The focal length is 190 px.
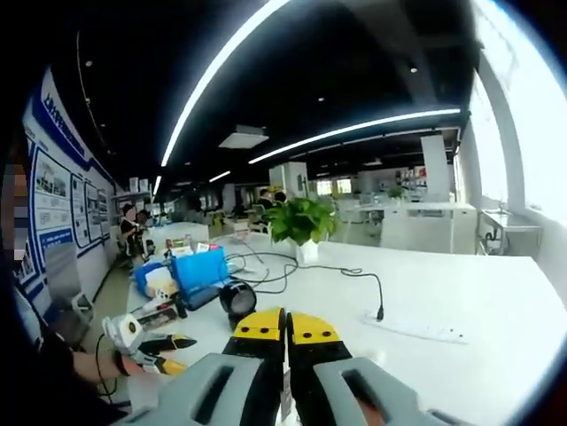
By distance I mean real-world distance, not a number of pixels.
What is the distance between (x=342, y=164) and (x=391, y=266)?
17.162 ft

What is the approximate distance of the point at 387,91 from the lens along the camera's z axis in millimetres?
2311

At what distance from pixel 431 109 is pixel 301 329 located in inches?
161.31

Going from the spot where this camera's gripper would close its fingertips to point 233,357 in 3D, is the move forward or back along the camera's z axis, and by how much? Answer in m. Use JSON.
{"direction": "back", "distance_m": 0.074}

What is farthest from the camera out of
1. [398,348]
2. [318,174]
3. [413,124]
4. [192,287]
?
[318,174]

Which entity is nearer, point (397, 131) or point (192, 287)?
point (192, 287)

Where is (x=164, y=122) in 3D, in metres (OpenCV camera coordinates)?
(-2.429, -1.806, 2.516)

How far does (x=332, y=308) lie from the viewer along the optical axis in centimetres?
48.9

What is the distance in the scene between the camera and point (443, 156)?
3.631 m

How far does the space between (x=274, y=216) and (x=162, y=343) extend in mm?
666

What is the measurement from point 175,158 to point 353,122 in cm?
482.2

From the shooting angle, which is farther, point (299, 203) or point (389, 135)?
point (389, 135)

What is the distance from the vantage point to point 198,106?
247.2 centimetres

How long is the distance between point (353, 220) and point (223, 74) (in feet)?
13.396

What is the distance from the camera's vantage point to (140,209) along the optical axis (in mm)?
3943

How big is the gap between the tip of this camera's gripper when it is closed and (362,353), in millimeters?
301

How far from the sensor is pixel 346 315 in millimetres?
443

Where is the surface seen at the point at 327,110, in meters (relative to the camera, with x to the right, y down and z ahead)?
(0.621, -2.084, 3.142)

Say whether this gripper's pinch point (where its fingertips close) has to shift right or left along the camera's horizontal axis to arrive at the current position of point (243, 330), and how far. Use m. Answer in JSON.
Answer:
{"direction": "left", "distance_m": 0.037}

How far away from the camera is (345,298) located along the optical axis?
0.530 m

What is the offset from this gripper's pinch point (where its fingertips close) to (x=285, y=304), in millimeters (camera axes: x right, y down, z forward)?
(-40, 207, 408)

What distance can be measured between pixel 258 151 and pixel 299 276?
493.2 centimetres

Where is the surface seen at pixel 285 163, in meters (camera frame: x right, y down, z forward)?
(-0.284, -1.710, 5.634)

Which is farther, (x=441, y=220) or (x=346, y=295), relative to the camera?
(x=441, y=220)

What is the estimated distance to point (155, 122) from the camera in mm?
2423

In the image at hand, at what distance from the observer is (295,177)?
5637 millimetres

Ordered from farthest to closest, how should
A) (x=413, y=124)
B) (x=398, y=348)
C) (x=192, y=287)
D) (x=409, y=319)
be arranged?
(x=413, y=124), (x=192, y=287), (x=409, y=319), (x=398, y=348)
